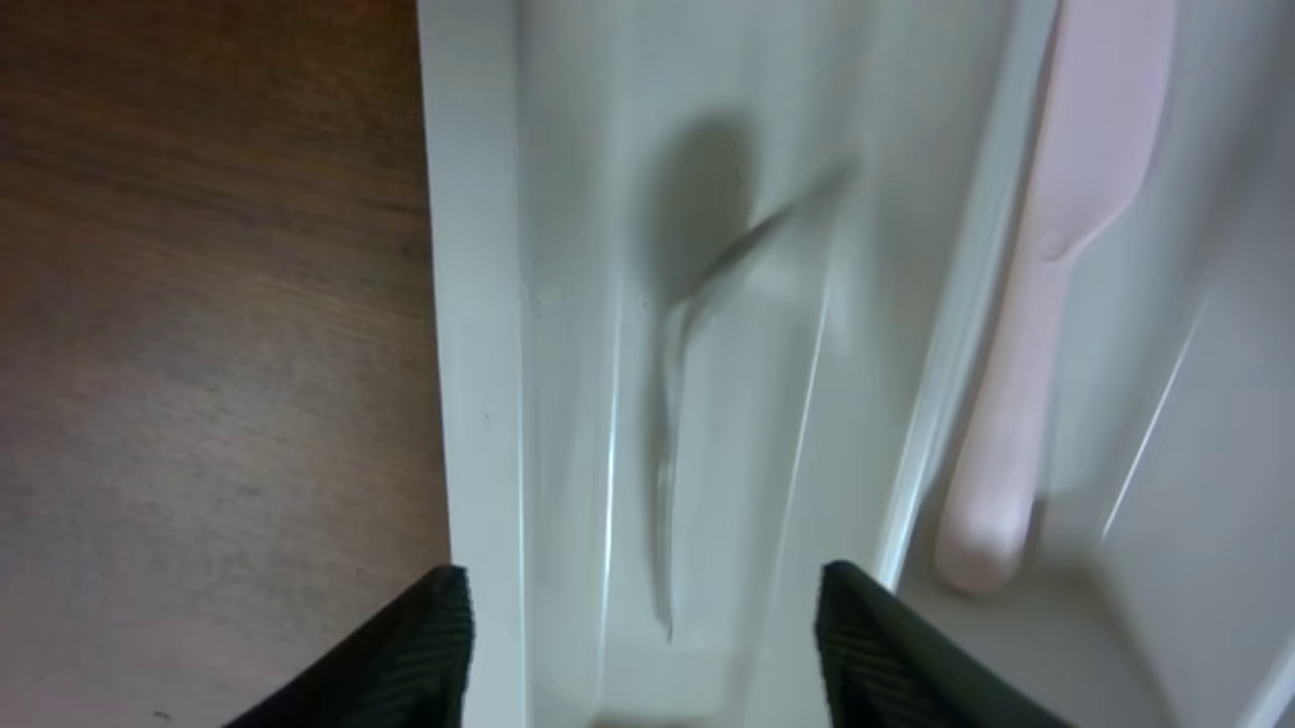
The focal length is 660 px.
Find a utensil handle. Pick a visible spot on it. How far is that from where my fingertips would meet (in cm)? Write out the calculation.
Where the fingertips would meet: at (643, 598), depth ≈ 9.5 cm
Utensil handle: at (996, 474), depth ≈ 17.1 cm
Ahead = object depth - fingertip depth = 17.1 - 9.5 = 7.6 cm
Right of the fingertips ≈ 9.2 cm
Down from the fingertips ≈ -0.5 cm
Distance = √(ahead² + right² + down²) = √(7.6² + 9.2² + (-0.5)²) = 11.9 cm
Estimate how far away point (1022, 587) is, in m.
0.181
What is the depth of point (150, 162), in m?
0.175
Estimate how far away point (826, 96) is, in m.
0.146
